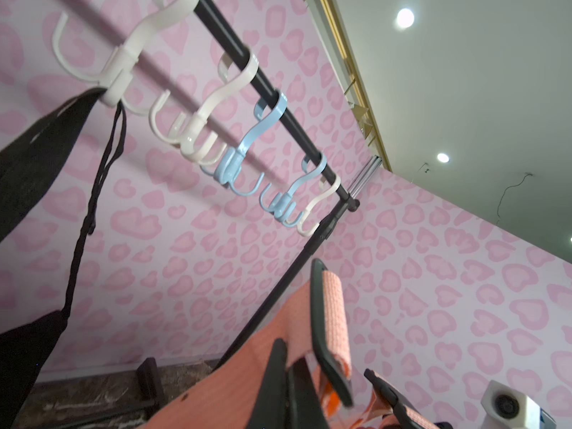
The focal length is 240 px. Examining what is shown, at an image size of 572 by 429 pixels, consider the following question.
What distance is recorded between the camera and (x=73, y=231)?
1.455 ft

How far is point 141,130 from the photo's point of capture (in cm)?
43.7

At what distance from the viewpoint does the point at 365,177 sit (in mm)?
914

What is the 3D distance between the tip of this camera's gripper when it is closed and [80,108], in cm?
22.5

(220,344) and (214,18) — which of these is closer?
(214,18)

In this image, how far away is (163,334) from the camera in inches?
27.85

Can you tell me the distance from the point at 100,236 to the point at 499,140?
2.496 m

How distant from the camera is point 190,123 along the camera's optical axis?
24.7cm

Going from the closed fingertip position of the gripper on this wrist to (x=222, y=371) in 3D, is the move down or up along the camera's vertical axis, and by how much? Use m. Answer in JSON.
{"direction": "down", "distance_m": 0.022}

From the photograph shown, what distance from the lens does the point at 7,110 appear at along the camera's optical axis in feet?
1.072

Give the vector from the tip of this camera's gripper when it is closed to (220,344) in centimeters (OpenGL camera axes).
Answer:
(-24.7, -41.0, -81.6)

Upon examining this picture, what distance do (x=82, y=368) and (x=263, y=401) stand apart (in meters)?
0.762

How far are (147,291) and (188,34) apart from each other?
53.9cm

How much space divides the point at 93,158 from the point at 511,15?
1.875m

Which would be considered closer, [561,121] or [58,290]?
[58,290]

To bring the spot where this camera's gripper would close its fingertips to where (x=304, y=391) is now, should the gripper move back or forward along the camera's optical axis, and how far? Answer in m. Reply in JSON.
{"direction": "back", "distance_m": 0.028}

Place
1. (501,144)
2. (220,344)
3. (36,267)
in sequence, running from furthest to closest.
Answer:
(501,144), (220,344), (36,267)

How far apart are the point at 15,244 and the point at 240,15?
1.772 feet

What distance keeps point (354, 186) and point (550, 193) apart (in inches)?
82.43

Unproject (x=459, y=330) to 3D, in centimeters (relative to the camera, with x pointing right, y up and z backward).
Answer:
(48.6, -30.1, -66.7)

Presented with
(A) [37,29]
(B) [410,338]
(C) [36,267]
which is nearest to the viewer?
(A) [37,29]

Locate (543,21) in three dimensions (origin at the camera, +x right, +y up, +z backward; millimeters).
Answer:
(1233, 866, -1139)

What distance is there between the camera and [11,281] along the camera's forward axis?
42.1cm

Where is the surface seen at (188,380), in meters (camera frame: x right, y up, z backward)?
(-0.303, -0.482, -0.747)

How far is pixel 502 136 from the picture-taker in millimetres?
1791

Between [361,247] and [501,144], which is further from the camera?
[501,144]

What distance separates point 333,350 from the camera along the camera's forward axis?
0.073 metres
